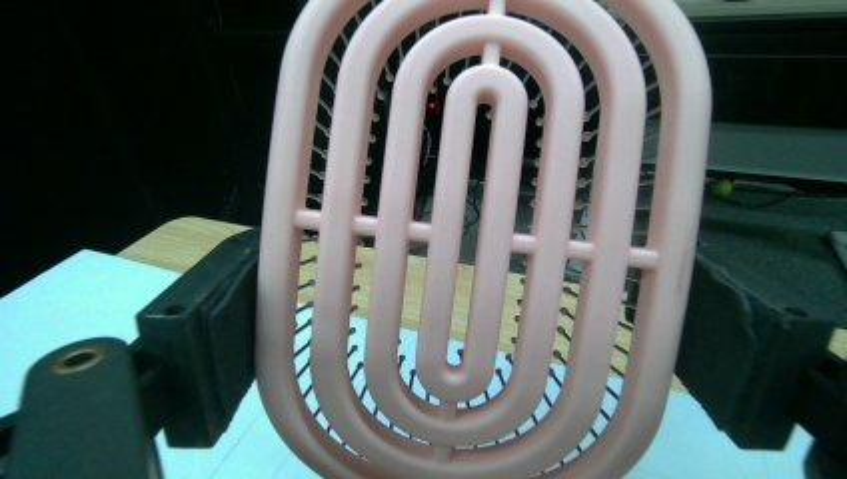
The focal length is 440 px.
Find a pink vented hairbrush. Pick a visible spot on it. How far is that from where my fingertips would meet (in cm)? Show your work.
Where the fingertips would meet: at (457, 264), depth ≈ 11.2 cm
Pink vented hairbrush: at (412, 74), depth ≈ 7.2 cm
Ahead = object depth - fingertip depth = 7.2 - 11.2 = -4.0 cm
Right of the fingertips ≈ -1.1 cm
Down from the fingertips ≈ -3.4 cm
Distance = sqrt(ahead^2 + right^2 + down^2) = sqrt((-4.0)^2 + (-1.1)^2 + (-3.4)^2) = 5.4 cm
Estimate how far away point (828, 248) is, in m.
1.373
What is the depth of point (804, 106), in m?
1.219
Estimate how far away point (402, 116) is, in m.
0.073
